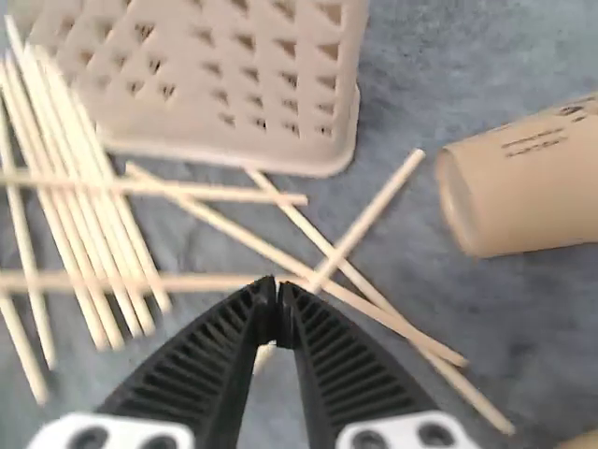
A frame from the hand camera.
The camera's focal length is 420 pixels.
Judge whether the spot at pixel column 433, row 246 lies more than 0.1 m away from the camera.
Yes.
what depth is the spot at pixel column 181, row 286 at
In metres, please.
About 0.207 m.
What depth would a depth sensor at the camera report for the spot at pixel column 499, row 270 (metres)?
About 0.207 m.
Does the spot at pixel column 196, row 75 or the spot at pixel column 68, row 256 sit farther from the camera?
The spot at pixel column 68, row 256.
Distance of the spot at pixel column 234, row 157 from the lens (metres)?
About 0.225 m.
Can you tell how far the spot at pixel column 221, row 305 is from the camera (metres)?
About 0.114 m.
Find the distance between the spot at pixel column 68, row 256 and the spot at pixel column 196, row 75. In metres, please.
About 0.115 m.
